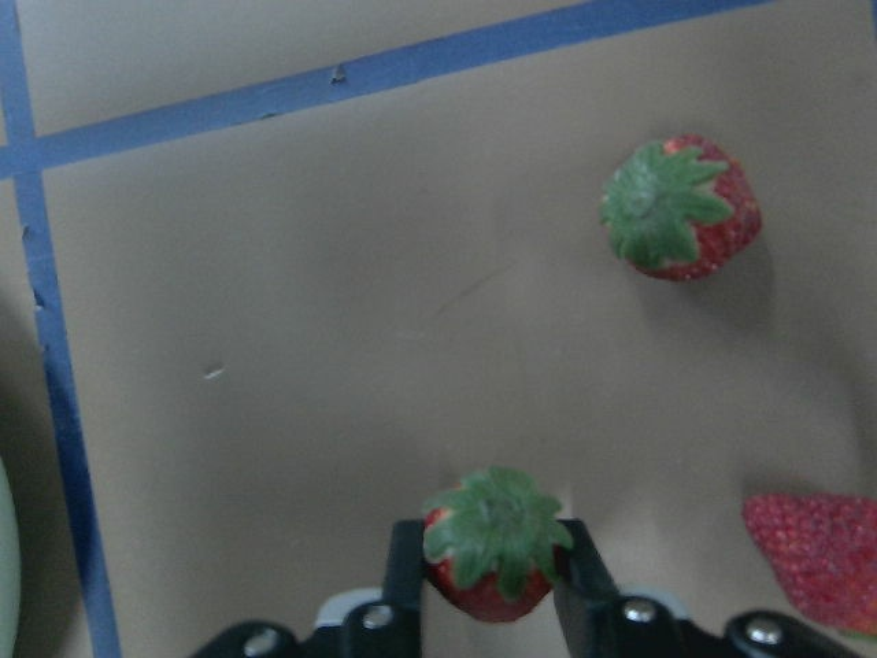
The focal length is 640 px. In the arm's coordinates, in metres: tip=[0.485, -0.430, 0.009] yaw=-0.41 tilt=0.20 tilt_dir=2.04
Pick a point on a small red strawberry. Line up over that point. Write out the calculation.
Small red strawberry: at (817, 540)
Where the gripper would land: (488, 560)
Error right in the picture ≈ 0.074 m
Error up in the picture ≈ 0.008 m
Picture right, in the arm's axes = (cos(yaw), sin(yaw)) = (cos(-0.41), sin(-0.41)) = (0.917, -0.399)
Picture up, in the arm's axes = (-sin(yaw), cos(yaw)) = (0.399, 0.917)
Move = error right × picture right + error up × picture up = 0.074 × (0.917, -0.399) + 0.008 × (0.399, 0.917) = (0.071, -0.022) m
New position = tip + move = (0.485, -0.430) + (0.071, -0.022) = (0.556, -0.452) m
Length of the move = √(0.071² + (-0.022)²) = 0.074 m
Lined up before the move (within 0.02 m)? 0.074 ≥ 0.02, so no
